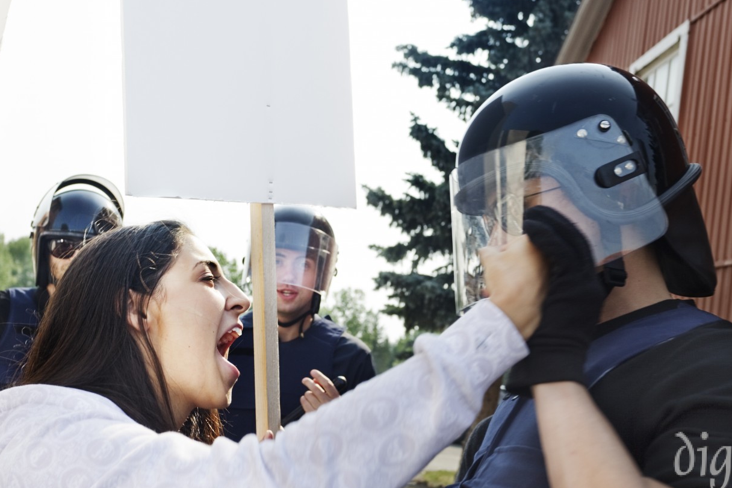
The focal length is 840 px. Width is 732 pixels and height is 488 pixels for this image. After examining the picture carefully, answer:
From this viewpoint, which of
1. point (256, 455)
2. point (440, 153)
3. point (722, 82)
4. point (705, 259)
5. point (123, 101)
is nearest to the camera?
point (256, 455)

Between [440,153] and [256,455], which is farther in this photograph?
[440,153]

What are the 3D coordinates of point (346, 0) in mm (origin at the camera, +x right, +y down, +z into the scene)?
(-57, -687, 2354)

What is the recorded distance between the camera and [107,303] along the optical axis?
164cm

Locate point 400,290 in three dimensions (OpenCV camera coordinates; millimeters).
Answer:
(665, 912, 16432)

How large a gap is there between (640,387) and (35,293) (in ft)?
9.45

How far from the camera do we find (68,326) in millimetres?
1654

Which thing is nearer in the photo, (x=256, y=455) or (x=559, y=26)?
(x=256, y=455)

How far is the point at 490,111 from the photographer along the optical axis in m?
1.64

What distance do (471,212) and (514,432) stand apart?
43 centimetres

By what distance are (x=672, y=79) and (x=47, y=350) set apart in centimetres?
867

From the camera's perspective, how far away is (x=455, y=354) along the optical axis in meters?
1.15

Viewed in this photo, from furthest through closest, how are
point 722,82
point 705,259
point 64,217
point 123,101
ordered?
point 722,82 → point 64,217 → point 123,101 → point 705,259

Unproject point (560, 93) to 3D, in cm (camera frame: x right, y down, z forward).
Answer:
(36, -28, 159)

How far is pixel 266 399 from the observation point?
2105mm

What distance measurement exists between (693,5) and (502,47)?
8829 millimetres

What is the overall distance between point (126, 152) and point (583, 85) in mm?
1081

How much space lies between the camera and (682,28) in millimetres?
8769

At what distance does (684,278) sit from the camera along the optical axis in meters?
1.62

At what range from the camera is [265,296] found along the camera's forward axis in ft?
6.89

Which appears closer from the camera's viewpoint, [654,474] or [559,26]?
[654,474]

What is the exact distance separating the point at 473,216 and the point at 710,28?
7.40 meters

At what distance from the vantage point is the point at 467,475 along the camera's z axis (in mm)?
1664
